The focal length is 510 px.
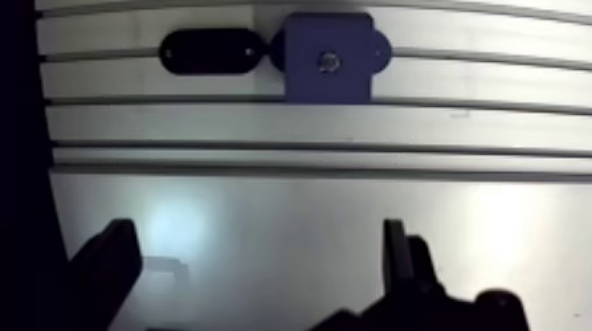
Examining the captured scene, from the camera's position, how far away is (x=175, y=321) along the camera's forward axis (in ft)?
2.00

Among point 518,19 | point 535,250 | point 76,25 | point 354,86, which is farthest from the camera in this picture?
point 535,250

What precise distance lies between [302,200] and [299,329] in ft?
0.58

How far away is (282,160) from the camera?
535 mm

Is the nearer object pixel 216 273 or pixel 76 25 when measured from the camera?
pixel 76 25

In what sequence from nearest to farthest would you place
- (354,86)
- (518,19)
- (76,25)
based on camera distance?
(354,86) < (518,19) < (76,25)

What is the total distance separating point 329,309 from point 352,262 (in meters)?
0.07

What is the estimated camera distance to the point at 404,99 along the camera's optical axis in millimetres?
505

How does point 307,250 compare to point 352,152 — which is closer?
point 352,152

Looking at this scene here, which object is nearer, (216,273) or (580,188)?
(580,188)

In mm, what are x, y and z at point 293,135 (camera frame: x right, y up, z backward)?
(-3, 30, -522)

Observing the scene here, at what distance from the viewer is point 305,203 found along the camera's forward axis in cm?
54.0

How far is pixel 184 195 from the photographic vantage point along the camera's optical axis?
54.4 cm

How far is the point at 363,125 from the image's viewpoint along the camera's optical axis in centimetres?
51.2

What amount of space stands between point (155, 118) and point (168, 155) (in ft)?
0.14

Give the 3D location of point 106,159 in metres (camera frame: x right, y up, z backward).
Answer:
(-0.216, 0.007, -0.550)

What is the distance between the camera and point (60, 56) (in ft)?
1.69

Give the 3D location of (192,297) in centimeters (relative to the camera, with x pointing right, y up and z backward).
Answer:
(-12.7, -15.8, -59.4)

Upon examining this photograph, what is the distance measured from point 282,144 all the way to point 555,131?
29.4cm

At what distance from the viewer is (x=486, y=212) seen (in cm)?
52.5

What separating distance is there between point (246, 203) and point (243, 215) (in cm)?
1.5

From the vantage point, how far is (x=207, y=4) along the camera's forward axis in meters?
0.48

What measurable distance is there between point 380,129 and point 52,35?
37.3cm
